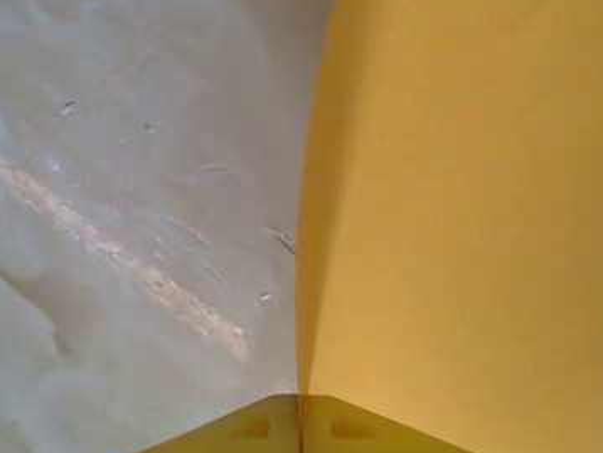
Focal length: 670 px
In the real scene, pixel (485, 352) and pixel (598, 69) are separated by 5.5 cm, point to point.
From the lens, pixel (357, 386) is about 13.1 cm away.
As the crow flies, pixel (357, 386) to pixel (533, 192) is 4.9 cm.
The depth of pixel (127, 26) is 12.4 cm.
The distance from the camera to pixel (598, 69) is 11.2 cm.
